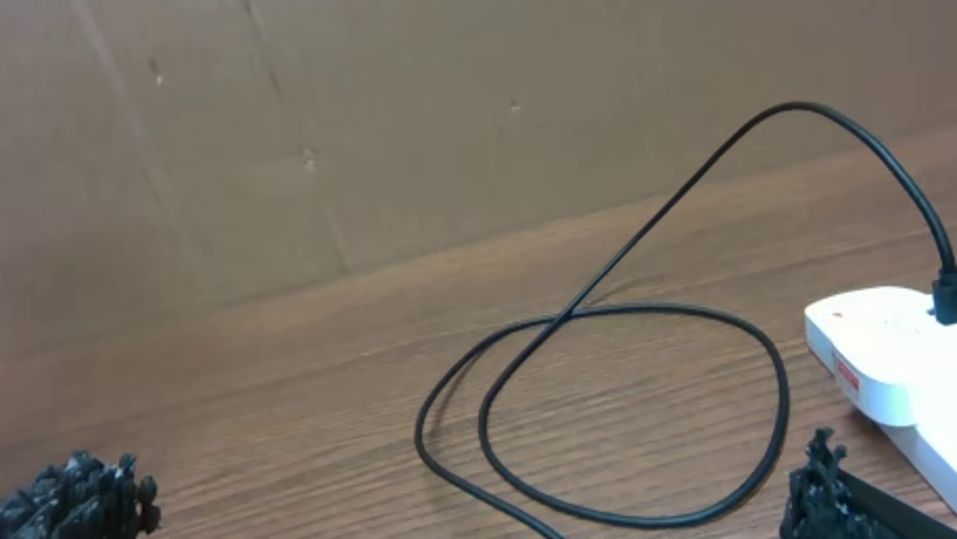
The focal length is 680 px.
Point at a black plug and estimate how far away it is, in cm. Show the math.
Location: (955, 297)
Edge pixels: (953, 270), (953, 322)
Span in the image = 322 − 270 = 52 px
Actual span ≈ 2.4 cm
Distance from the camera = focal length × actual span ÷ span in the image = 680 × 2.4 ÷ 52 = 31.4 cm
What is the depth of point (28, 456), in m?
0.52
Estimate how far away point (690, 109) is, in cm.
59.2
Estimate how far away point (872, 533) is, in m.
0.08
